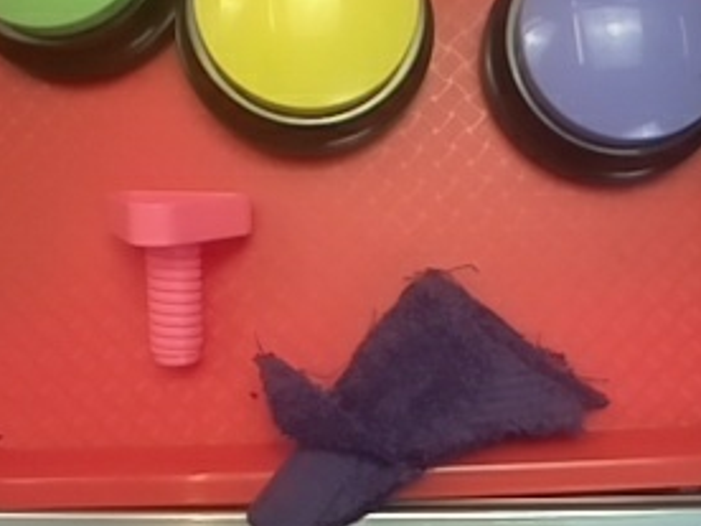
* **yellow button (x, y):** <306, 8>
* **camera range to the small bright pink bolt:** 28 centimeters
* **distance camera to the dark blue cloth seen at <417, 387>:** 27 centimeters
